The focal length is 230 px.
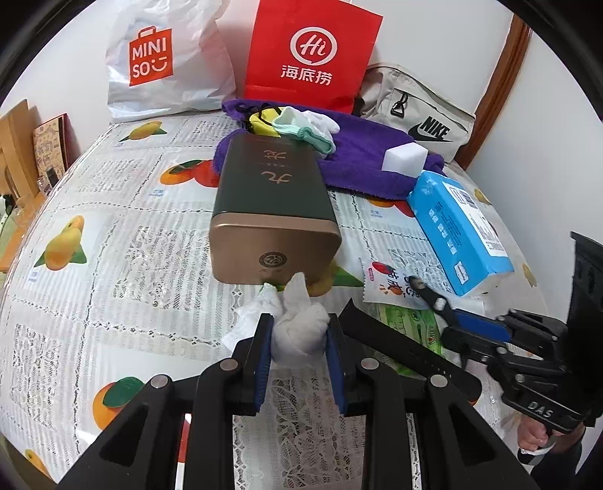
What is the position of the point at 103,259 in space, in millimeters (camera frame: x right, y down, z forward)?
(-166, -2, 146)

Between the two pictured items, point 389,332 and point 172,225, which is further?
point 172,225

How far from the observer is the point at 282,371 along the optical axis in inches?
5.45

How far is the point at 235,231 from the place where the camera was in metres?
0.124

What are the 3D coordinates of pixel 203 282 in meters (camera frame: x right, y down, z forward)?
(-0.070, 0.015, 0.162)

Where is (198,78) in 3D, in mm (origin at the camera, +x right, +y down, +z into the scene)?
(-164, -303, 267)

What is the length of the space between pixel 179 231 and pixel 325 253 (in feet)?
0.419

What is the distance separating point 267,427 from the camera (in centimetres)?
11.3

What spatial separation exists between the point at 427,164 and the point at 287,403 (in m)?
0.416

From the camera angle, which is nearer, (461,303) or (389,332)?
(389,332)

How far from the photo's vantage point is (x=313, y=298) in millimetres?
177

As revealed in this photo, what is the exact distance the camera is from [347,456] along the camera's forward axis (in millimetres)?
108

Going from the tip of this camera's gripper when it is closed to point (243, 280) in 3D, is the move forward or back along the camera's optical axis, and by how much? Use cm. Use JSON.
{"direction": "forward", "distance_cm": 3.4}

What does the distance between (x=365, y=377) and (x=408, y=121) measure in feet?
1.749

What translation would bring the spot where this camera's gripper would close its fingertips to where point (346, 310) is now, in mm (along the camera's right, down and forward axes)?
(35, 0, 29)

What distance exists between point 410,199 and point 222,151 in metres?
0.243

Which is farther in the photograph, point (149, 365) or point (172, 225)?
point (172, 225)

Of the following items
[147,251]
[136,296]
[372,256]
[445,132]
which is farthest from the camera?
[445,132]

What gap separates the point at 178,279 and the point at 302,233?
100 millimetres

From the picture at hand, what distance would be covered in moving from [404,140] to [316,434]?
0.499 m

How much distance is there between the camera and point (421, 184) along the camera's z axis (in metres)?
0.256

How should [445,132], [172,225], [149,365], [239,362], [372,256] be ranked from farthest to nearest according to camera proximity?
[445,132] → [372,256] → [172,225] → [149,365] → [239,362]

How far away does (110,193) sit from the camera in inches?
7.39

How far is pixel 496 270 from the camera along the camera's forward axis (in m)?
0.173

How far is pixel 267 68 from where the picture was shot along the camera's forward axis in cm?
31.9

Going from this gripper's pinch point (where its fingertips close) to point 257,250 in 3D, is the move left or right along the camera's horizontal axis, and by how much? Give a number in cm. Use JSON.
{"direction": "left", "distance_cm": 2.5}

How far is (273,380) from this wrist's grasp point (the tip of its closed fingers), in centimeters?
4.3
